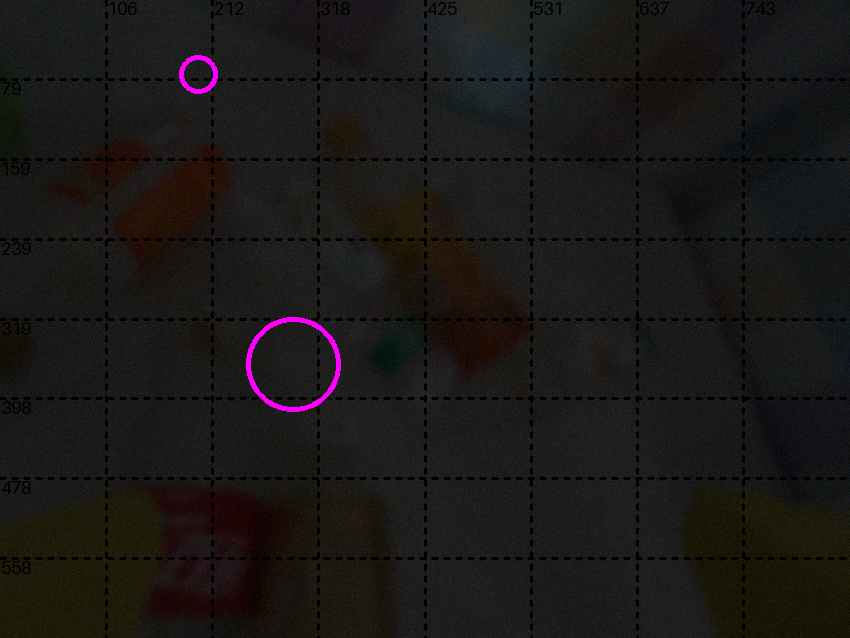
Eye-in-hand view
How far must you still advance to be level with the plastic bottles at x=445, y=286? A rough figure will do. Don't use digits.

twenty-five centimetres

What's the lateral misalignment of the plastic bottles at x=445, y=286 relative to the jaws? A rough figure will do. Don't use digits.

two centimetres right

